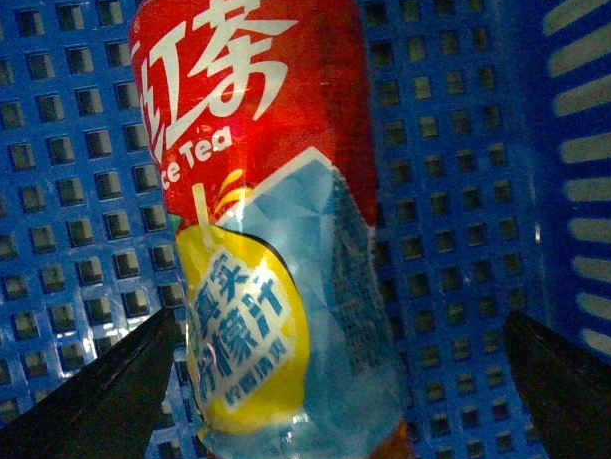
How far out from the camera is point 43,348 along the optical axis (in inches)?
5.54

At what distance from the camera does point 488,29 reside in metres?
0.150

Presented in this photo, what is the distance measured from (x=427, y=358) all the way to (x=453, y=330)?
1.5cm

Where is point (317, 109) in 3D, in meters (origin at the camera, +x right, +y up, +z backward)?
(0.003, 0.026, -0.087)

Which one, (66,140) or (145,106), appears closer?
(145,106)

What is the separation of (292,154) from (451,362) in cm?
11.5

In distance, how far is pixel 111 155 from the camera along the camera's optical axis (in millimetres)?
140

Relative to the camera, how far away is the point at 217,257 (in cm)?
9.2

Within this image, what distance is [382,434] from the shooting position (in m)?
0.096

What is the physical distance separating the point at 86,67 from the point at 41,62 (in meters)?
0.015

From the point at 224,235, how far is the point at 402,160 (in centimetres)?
8.5

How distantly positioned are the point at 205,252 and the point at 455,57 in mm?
120

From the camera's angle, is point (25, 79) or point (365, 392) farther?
point (25, 79)

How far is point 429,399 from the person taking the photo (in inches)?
6.13

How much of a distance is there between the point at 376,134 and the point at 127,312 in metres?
0.112

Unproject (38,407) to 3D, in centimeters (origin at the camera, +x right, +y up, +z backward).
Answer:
(-4.5, -3.0, -6.5)

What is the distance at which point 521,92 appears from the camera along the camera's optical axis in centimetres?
15.0

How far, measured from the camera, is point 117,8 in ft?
0.455

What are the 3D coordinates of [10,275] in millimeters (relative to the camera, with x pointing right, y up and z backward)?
(-105, -16, -139)

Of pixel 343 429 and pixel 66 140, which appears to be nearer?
pixel 343 429

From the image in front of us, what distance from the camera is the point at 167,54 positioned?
89 mm
